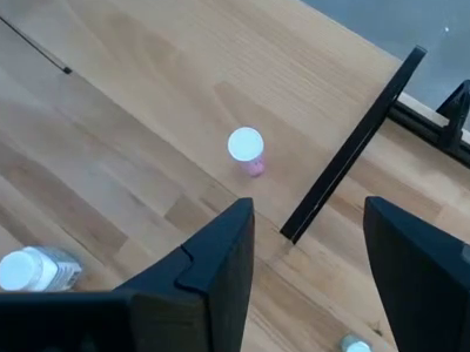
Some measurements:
> Width of the white cap seen at <246, 141> please. (Unit: cm) A rough figure will do. Number only.
3
> I'd like to know which is nearer the camera: the white bottle seen at <38, 269> or the white cap seen at <246, 141>.
white cap
> The white cap seen at <246, 141> from the white bottle seen at <38, 269>, distance (cm)? A rough figure will do. Number only.
28
